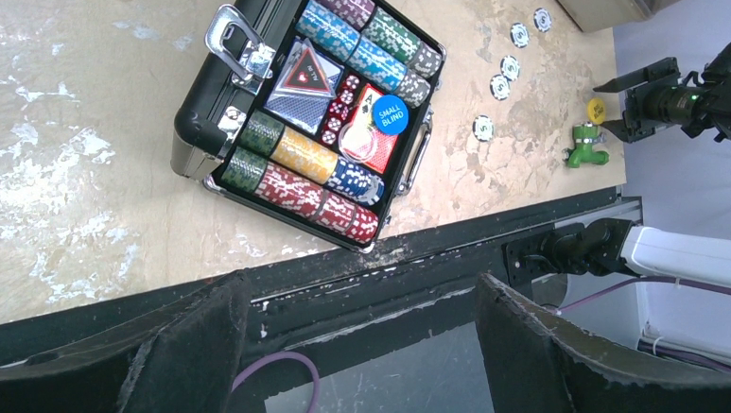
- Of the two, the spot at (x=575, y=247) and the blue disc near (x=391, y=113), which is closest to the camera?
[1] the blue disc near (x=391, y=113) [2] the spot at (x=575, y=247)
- [1] the blue disc near (x=391, y=113)
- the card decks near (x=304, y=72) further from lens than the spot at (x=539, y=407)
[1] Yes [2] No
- [1] Yes
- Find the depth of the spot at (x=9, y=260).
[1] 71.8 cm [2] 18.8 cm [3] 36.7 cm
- [3] 36.7 cm
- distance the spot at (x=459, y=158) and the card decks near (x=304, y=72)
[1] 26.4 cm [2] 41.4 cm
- [1] 26.4 cm
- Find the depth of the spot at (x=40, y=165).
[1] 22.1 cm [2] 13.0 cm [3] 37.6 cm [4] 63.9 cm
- [3] 37.6 cm
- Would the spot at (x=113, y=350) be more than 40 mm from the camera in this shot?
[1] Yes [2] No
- [1] Yes
